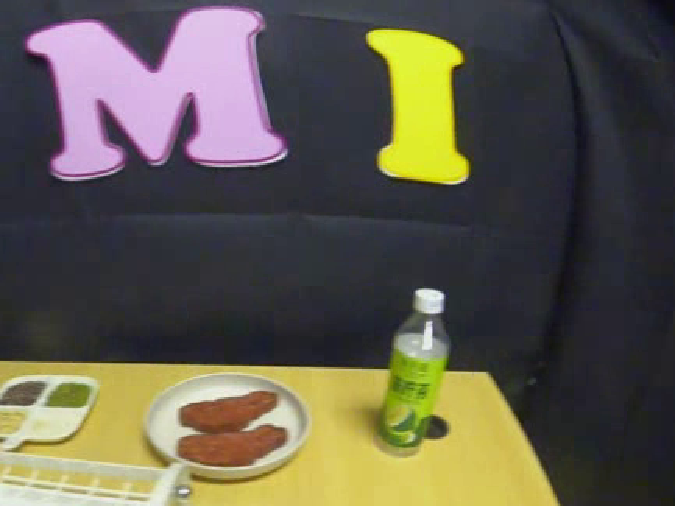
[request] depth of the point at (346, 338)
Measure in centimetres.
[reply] 86.4
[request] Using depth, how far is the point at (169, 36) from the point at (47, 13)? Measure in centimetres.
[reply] 18.9
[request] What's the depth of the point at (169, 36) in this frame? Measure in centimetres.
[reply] 68.8
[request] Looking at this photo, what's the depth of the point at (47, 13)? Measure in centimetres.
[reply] 63.1
